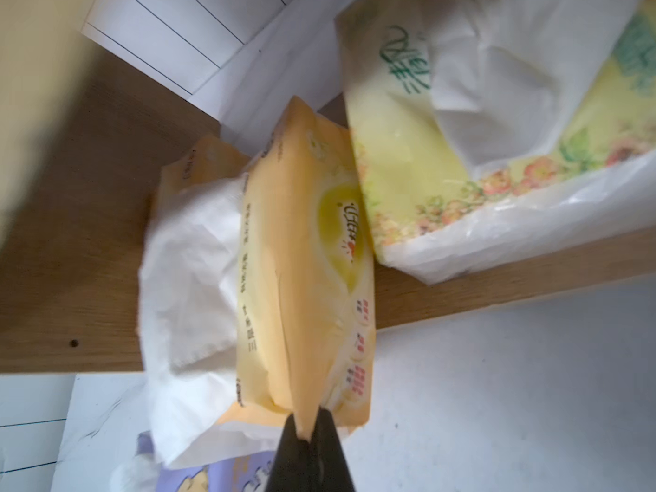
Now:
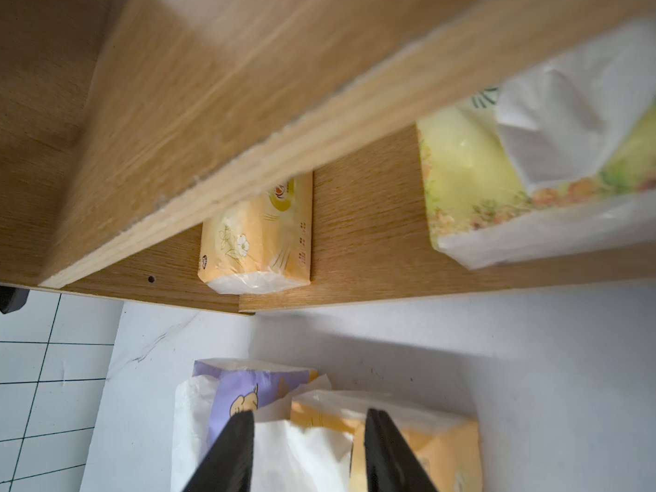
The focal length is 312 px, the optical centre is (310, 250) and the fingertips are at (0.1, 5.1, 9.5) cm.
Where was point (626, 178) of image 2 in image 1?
[590, 151]
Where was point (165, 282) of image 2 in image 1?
[93, 344]
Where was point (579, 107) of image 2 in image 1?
[523, 71]
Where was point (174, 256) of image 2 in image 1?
[105, 312]
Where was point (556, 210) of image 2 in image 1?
[513, 199]
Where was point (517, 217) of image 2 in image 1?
[469, 214]
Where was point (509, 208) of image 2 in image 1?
[458, 203]
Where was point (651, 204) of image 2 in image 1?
[625, 180]
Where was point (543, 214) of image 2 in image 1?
[499, 206]
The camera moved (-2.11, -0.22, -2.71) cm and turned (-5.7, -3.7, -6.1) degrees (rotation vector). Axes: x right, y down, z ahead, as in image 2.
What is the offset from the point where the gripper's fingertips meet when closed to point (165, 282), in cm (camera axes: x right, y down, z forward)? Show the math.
In image 1: (93, 344)
Lens distortion: small
With the camera's turn undone = (93, 344) rotated by (5.7, 3.7, 6.1) degrees = (119, 287)
Parallax in x = 119 − 165 = -46 px
Pixels from centre = 119 − 310 = -191 px
Depth = (focal length × move right − pixels from centre × move ahead) ÷ parallax = (312 × (-2.11) − (-191) × (-2.71)) ÷ (-46) = (-658.32 − 517.61) ÷ (-46) = -1175.93 ÷ (-46) = 25.6 cm
Right of the camera = (x − centre x) × depth ÷ focal length = (165 − 310) × 25.6 ÷ 312 = -11.9 cm
Down from the camera = (y − centre y) × depth ÷ focal length = (282 − 250) × 25.6 ÷ 312 = 2.6 cm
From the fingertips = (right, down, depth) − fingertips = (-11.9, 2.6, 25.6) − (0.1, 5.1, 9.5) = (-12.0, -2.5, 16.1) cm
Between the fingers? no
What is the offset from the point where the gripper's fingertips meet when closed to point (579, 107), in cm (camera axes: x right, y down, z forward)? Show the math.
In image 1: (523, 71)
Lens distortion: small
With the camera's turn undone = (523, 71) rotated by (5.7, 3.7, 6.1) degrees = (591, 45)
Parallax in y = 45 − 107 = -62 px
Pixels from centre = 45 − 250 = -205 px
Depth = (focal length × move down − pixels from centre × move ahead) ÷ parallax = (312 × (-0.22) − (-205) × (-2.71)) ÷ (-62) = (-68.64 − 555.55) ÷ (-62) = -624.19 ÷ (-62) = 10.1 cm
Right of the camera ≈ 8.7 cm
Down from the camera ≈ -4.3 cm
From the fingertips = (right, down, depth) − fingertips = (8.7, -4.3, 10.1) − (0.1, 5.1, 9.5) = (8.6, -9.4, 0.6) cm
Between the fingers? no
